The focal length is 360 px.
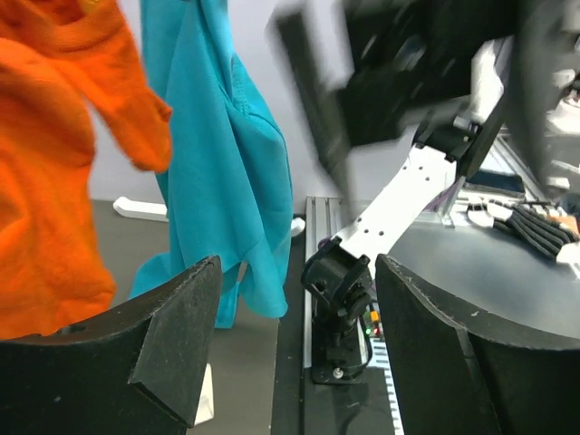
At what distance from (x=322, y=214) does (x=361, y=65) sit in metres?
0.542

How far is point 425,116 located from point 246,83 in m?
0.168

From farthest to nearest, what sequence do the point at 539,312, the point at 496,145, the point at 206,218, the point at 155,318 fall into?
1. the point at 496,145
2. the point at 539,312
3. the point at 206,218
4. the point at 155,318

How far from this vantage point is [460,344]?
0.071m

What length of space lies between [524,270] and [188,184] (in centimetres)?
63.7

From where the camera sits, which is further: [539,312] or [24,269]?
[539,312]

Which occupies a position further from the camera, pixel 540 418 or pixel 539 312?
pixel 539 312

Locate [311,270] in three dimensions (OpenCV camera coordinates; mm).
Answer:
(21, 66, 449)

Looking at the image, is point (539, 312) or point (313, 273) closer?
point (313, 273)

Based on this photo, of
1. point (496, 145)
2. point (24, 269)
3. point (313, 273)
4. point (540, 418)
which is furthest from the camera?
point (496, 145)

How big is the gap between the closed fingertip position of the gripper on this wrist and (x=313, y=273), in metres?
0.303

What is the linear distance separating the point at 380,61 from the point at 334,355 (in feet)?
1.301

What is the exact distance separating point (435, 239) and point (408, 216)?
0.284 m

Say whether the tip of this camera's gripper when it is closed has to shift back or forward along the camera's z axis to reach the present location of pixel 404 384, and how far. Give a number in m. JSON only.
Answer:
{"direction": "back", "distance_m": 0.040}

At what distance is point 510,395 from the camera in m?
0.056

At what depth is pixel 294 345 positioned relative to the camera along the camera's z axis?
0.521m

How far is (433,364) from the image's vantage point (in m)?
0.085

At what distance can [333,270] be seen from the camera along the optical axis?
439mm

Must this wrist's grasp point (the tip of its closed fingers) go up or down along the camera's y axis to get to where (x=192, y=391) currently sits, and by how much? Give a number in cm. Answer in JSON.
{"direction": "down", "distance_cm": 3.6}

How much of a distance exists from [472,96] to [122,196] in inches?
28.74

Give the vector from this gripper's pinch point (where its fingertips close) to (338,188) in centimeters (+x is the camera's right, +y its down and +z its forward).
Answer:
(2.2, -3.5, 4.0)

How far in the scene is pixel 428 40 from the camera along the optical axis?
7.71 inches

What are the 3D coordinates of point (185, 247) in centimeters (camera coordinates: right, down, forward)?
(-11.6, 3.2, 37.7)

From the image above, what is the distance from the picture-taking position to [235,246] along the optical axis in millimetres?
371

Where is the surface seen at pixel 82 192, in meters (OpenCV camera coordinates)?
(-0.114, -0.014, 0.190)

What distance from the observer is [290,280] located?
615mm

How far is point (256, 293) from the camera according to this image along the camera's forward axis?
0.379 meters
